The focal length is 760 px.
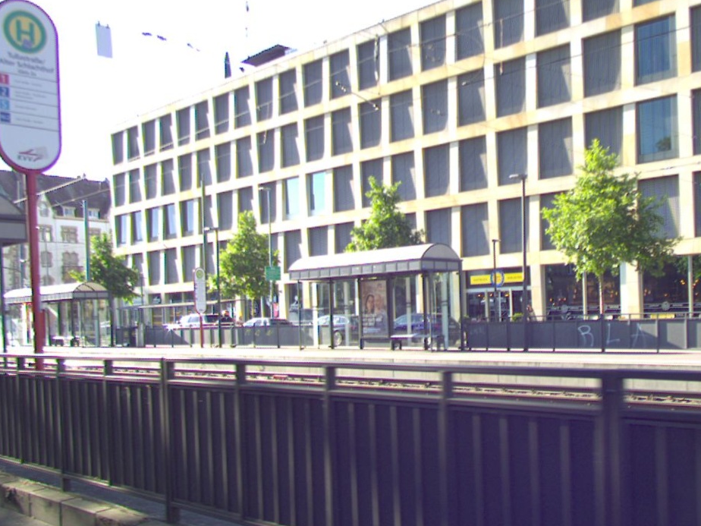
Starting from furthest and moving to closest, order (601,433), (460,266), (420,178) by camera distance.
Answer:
(420,178) > (460,266) > (601,433)

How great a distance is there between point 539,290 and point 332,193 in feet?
57.9

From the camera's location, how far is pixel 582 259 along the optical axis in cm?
3133

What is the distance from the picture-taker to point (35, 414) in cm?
575

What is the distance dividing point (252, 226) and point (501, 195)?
1588cm

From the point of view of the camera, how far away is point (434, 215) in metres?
45.9

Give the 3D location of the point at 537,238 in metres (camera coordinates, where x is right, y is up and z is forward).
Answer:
(10.11, 1.28, 40.35)

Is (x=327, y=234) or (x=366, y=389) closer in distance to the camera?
(x=366, y=389)

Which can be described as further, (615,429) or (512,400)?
(512,400)

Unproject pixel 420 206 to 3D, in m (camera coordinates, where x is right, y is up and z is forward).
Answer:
(4.34, 3.33, 46.34)

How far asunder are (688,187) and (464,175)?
43.7ft

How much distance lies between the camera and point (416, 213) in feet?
153

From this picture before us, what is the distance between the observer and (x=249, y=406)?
30.3ft

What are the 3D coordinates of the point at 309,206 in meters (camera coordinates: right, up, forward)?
(-2.78, 3.82, 54.35)

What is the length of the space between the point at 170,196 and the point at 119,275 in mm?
9158

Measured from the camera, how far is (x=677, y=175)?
1376 inches

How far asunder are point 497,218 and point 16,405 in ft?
125

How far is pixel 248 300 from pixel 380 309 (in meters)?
26.9

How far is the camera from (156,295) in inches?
2678

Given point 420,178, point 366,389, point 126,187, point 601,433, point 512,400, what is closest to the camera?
point 601,433

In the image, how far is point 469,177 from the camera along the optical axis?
144 ft

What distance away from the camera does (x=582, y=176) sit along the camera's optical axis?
31.6 m

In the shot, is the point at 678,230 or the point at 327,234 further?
the point at 327,234
